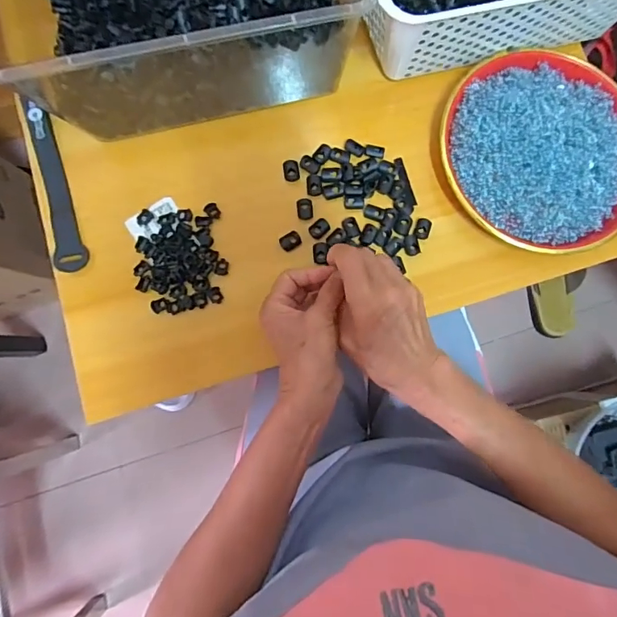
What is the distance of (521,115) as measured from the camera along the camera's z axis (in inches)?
16.94

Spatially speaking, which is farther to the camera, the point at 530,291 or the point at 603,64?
the point at 530,291

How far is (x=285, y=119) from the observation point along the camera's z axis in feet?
1.65

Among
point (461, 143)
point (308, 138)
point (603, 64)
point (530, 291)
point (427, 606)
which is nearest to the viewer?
point (427, 606)

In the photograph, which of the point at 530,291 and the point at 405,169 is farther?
the point at 530,291

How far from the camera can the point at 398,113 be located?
47.2 cm

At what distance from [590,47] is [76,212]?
33.37 inches

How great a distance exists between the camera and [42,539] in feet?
3.15

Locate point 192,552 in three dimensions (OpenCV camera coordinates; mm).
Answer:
(-78, 171, 355)

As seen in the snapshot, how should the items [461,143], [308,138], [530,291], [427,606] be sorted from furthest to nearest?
[530,291], [308,138], [461,143], [427,606]

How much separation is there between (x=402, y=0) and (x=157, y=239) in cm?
35.1

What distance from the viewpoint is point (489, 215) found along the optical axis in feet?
1.42

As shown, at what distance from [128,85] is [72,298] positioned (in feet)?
0.66

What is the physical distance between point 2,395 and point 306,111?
849 millimetres

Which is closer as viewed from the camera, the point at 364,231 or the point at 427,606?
the point at 427,606

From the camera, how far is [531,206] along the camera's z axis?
42.8 centimetres

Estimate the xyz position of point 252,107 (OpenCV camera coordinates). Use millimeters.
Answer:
(-55, -209, 467)

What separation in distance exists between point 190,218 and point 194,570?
0.29 metres

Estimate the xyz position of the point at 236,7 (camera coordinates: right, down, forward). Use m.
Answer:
(-0.067, -0.290, 0.427)

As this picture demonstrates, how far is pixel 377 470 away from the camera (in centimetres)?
40.3

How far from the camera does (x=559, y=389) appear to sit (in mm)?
918

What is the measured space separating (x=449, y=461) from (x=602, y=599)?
0.18 metres

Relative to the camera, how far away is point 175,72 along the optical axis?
16.42 inches
